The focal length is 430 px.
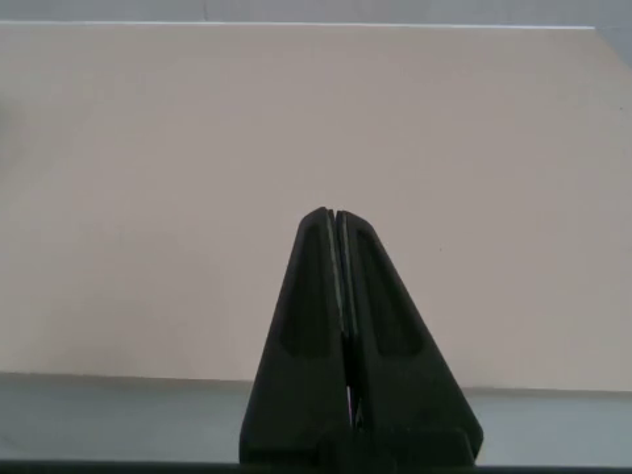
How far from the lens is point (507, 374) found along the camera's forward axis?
329mm

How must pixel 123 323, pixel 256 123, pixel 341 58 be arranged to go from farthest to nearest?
1. pixel 341 58
2. pixel 256 123
3. pixel 123 323

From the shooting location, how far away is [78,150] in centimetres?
48.6

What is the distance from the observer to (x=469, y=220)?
43.1 cm

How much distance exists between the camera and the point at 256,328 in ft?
1.16

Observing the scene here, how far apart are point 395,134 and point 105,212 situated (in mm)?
338

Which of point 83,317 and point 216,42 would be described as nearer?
point 83,317

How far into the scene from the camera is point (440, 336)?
0.35 metres

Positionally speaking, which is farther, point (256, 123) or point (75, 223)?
point (256, 123)

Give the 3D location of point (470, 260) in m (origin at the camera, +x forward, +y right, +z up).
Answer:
(0.400, 0.143, -0.021)

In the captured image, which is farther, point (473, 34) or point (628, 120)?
point (473, 34)

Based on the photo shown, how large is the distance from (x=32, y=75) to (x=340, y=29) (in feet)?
1.52

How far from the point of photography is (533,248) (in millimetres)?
409

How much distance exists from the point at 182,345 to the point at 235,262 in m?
0.09

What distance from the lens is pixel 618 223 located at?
16.84 inches

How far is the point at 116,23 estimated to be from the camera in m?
0.69

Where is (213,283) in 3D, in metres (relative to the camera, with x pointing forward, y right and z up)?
(0.380, -0.091, -0.042)

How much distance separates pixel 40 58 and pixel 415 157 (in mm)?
563

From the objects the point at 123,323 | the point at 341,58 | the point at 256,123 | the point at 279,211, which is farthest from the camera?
the point at 341,58

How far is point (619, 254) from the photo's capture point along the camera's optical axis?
0.40 meters

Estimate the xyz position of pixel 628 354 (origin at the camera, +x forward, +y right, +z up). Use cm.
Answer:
(33.8, 24.3, -9.2)

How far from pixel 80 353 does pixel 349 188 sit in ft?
0.96

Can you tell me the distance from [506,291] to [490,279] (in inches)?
0.64
